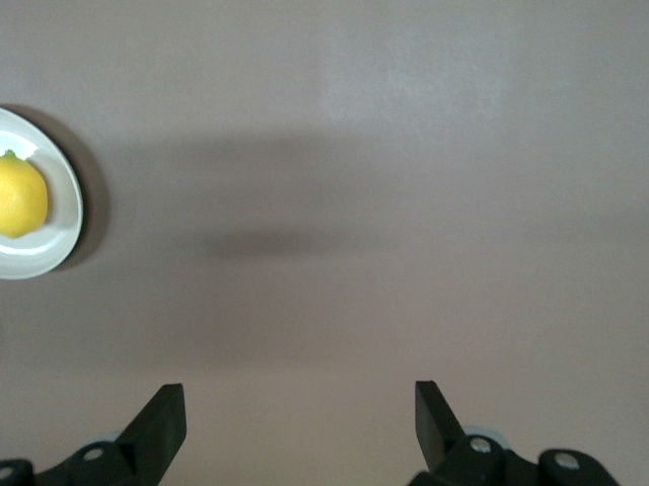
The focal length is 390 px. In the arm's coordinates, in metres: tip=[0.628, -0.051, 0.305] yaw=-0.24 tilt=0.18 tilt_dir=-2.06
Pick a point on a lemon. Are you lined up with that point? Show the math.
Lemon: pixel (23, 189)
Going straight down, the gripper lands at: (326, 220)
Gap right in the image ≈ -0.319 m
Gap up in the image ≈ 0.045 m
Image right, in the arm's axes = (cos(yaw), sin(yaw)) = (cos(-0.24), sin(-0.24)) = (0.971, -0.238)
Image up, in the arm's axes = (-sin(yaw), cos(yaw)) = (0.238, 0.971)
Move = gap right × image right + gap up × image up = -0.319 × (0.971, -0.238) + 0.045 × (0.238, 0.971) = (-0.299, 0.120) m
Target = tip + move = (0.628, -0.051) + (-0.299, 0.120) = (0.329, 0.069) m
Distance to move = √((-0.299)² + 0.120²) = 0.322 m
Lined up (within 0.02 m)? 0.322 ≥ 0.02, so no
